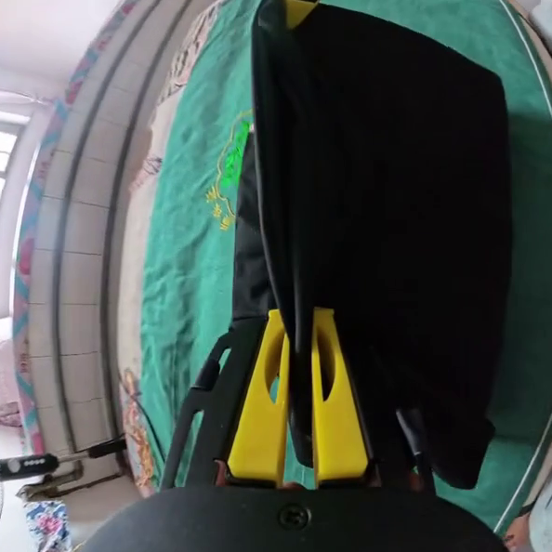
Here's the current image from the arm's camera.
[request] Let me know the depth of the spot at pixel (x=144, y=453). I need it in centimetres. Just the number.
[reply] 62.7
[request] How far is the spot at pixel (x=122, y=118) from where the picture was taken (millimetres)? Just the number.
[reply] 1246
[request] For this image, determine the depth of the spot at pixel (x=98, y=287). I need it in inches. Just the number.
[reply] 47.8
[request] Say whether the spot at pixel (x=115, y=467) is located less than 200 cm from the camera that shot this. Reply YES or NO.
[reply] YES
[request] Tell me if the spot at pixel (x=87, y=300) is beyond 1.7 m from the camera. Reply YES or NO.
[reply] NO
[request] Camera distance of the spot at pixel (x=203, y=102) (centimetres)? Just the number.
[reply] 59.5
